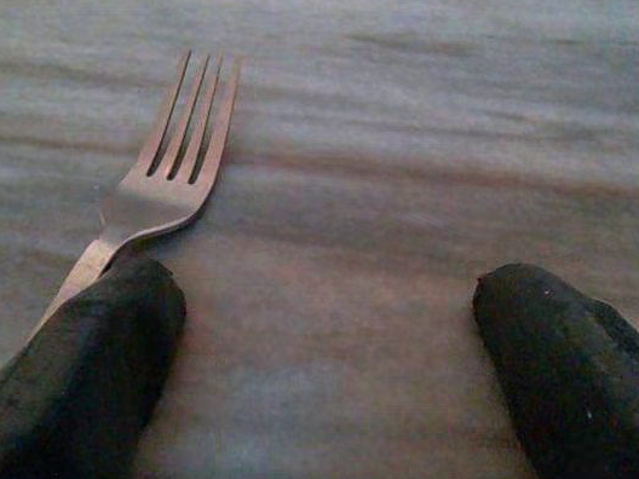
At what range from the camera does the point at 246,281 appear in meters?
0.102

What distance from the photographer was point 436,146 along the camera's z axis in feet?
0.440

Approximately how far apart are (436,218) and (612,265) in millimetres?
39

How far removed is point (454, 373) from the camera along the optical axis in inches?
3.60

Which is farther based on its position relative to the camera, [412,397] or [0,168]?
[0,168]

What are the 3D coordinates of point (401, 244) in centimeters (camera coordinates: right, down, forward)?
(1.8, 0.1, 11.1)

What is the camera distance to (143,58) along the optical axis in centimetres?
15.6

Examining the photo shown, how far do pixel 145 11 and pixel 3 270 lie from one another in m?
0.120

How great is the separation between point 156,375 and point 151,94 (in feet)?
0.301

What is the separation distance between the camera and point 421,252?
11.0 cm

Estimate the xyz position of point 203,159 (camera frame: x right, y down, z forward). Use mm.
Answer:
(-30, -21, 126)

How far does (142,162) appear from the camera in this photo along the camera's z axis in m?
0.122

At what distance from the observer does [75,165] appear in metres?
0.121

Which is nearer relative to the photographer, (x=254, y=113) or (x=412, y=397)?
(x=412, y=397)

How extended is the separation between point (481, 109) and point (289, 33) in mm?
71

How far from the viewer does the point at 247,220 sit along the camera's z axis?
113 mm

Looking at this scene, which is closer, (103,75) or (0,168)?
(0,168)

